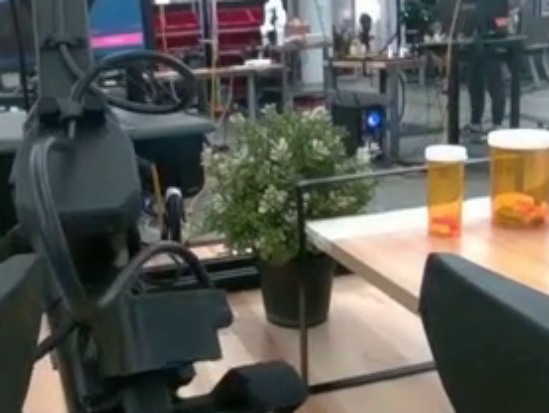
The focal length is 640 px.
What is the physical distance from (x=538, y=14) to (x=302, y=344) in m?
5.296

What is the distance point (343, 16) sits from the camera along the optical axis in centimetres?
497.0

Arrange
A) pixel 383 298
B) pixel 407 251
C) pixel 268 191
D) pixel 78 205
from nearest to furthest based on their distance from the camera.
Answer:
pixel 78 205, pixel 407 251, pixel 268 191, pixel 383 298

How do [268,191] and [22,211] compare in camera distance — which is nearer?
[22,211]

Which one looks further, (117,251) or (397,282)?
(397,282)

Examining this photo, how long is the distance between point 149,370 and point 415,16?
4989mm

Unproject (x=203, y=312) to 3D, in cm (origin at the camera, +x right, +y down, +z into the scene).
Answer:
(-3.4, 5.0, 30.2)

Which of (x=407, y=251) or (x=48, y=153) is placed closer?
(x=48, y=153)

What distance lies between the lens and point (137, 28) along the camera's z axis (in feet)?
3.037

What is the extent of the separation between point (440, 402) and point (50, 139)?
0.394 m

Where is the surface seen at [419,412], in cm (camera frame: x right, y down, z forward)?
(11.0, 16.1, 53.4)

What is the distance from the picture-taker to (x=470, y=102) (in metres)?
5.023

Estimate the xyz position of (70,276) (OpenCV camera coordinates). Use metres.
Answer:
(-0.094, 0.033, 0.286)

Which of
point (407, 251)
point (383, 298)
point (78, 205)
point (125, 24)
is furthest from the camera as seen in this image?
point (125, 24)

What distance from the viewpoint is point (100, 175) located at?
11.95 inches

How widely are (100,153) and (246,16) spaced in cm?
469.9

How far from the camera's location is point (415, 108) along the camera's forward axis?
515.8cm

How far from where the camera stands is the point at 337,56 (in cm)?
497.0

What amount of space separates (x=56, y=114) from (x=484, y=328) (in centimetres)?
26.3

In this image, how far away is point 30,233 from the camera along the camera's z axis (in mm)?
295

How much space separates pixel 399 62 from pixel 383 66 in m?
0.117

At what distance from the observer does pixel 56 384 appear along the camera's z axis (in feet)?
1.881

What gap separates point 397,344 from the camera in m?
0.646
